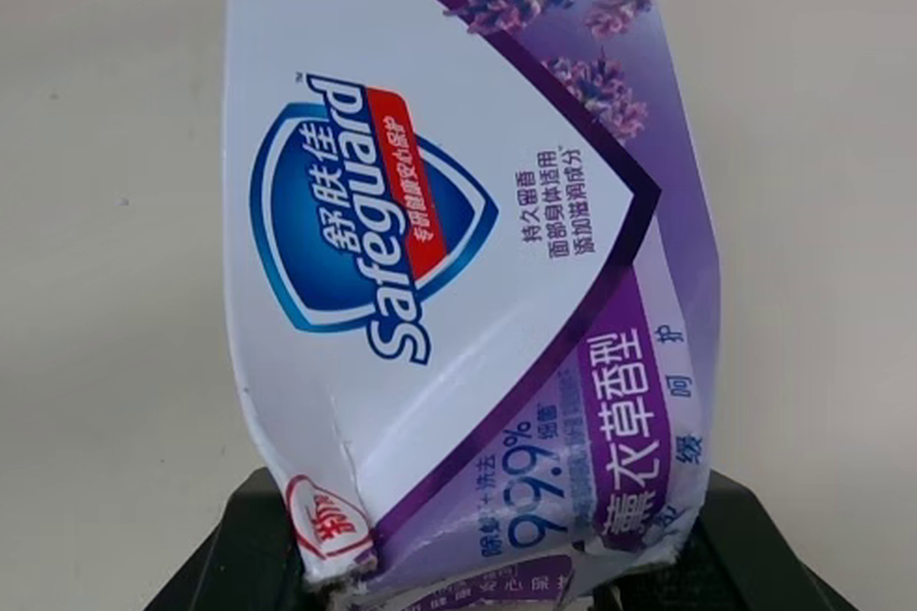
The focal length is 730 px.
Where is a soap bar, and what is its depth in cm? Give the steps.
Location: (469, 251)
Edge pixels: (232, 353), (716, 353)
Apparent span = 716 - 232 = 484 px
True span ≈ 4.9 cm
Distance = focal length · true span / apparent span = 730 · 4.9 / 484 = 7.4 cm
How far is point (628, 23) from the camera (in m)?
0.092
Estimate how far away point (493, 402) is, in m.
0.072
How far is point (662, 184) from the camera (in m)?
0.083
